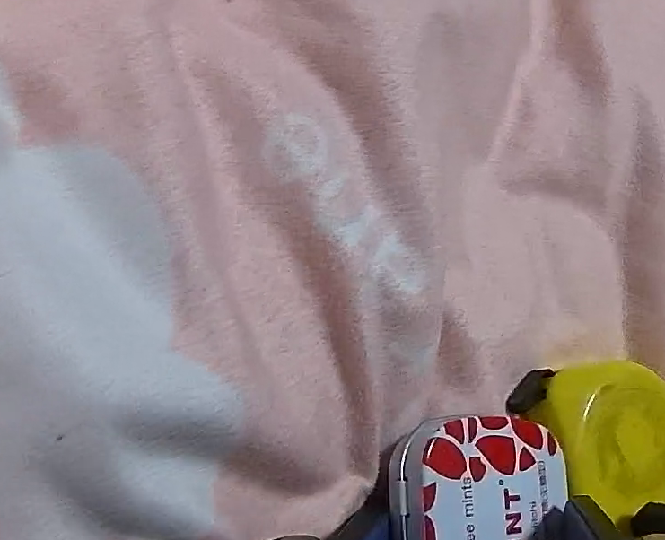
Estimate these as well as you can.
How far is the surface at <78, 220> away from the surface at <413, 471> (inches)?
3.2 inches
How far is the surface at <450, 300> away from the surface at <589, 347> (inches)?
2.0 inches
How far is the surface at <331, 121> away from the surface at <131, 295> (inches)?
2.4 inches
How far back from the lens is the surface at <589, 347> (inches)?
7.3 inches
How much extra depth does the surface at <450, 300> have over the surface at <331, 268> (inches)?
1.3 inches
